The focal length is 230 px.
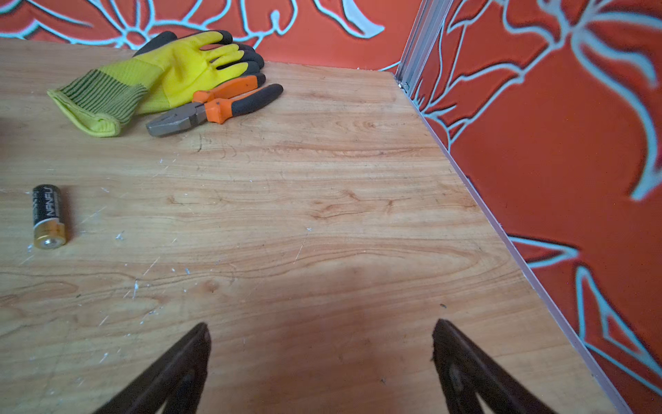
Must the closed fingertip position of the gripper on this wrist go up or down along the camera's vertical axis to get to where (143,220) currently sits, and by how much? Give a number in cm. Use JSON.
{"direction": "up", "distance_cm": 3.7}

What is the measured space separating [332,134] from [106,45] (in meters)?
0.408

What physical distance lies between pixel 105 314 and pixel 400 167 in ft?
0.923

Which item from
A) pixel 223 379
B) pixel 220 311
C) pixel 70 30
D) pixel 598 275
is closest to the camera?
pixel 223 379

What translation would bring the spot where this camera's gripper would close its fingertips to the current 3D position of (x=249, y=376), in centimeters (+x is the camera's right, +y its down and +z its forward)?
(-4.4, 4.4, 3.9)

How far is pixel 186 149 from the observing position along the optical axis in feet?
0.767

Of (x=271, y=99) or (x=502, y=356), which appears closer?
(x=502, y=356)

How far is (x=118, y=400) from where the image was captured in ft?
0.199

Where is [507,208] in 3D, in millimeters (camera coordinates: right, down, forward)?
(227, 7, 286)

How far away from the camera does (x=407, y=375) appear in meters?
0.148

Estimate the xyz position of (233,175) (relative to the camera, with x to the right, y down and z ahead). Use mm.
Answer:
(-88, -24, 224)

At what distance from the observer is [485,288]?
0.650ft

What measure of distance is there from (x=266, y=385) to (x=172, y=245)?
11.2cm

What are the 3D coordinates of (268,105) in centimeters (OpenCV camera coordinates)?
(-7.3, -11.8, 30.5)

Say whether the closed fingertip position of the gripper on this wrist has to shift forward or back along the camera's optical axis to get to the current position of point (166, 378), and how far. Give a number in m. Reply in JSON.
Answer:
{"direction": "back", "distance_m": 0.025}

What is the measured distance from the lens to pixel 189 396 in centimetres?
8.3

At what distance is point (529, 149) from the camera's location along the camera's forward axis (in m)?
0.261

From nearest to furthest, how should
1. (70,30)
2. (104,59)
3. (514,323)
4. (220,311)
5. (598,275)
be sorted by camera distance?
(220,311) < (514,323) < (598,275) < (104,59) < (70,30)

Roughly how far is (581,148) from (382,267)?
218 millimetres

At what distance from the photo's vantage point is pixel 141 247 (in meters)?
0.169

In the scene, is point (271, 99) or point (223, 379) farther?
point (271, 99)

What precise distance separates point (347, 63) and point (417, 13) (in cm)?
14.9

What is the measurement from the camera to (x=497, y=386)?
0.212 feet

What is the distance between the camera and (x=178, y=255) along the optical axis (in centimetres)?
17.0

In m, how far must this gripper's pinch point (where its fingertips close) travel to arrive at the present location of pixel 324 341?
0.066

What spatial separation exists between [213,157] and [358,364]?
8.25 inches

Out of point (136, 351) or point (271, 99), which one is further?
point (271, 99)
